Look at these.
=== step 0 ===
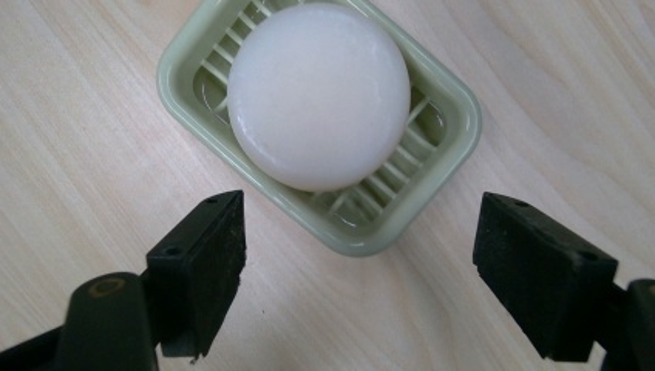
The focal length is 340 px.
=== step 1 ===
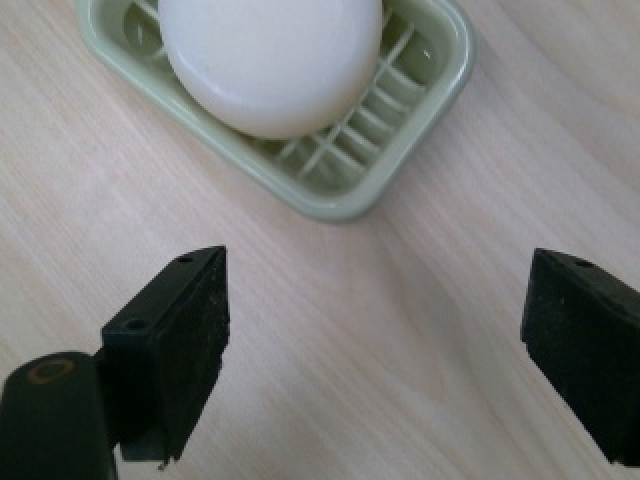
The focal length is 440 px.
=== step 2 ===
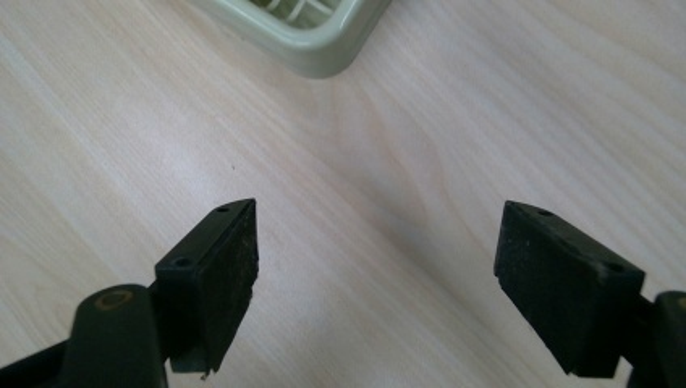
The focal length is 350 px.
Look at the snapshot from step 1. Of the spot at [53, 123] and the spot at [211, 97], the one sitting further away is the spot at [53, 123].
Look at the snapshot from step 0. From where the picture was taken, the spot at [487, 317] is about 0.169 meters away.
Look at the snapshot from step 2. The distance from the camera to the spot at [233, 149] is 0.167 meters.
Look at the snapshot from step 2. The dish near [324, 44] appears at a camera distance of 0.131 meters.
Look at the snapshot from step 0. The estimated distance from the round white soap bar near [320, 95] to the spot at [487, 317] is 0.141 meters.
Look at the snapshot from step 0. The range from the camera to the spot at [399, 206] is 0.137 meters.
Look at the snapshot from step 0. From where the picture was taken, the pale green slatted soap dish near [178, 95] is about 0.137 meters away.
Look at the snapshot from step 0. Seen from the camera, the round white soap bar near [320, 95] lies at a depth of 0.110 meters.
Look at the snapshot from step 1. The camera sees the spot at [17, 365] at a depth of 0.190 meters.
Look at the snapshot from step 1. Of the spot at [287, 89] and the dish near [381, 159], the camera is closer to the spot at [287, 89].
